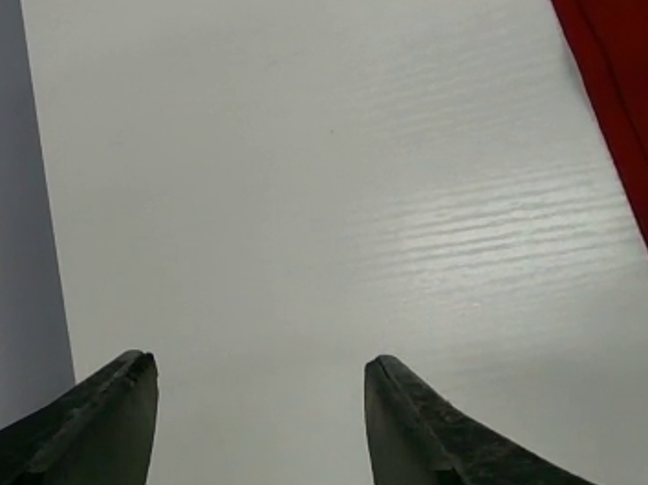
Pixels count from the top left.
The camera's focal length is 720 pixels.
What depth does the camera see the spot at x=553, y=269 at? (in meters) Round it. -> Roughly 0.27 m.
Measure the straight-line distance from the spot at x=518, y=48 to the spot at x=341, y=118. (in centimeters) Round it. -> 7 cm or so.
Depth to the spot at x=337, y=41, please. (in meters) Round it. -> 0.31 m, roughly.
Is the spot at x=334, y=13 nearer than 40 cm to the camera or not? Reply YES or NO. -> YES
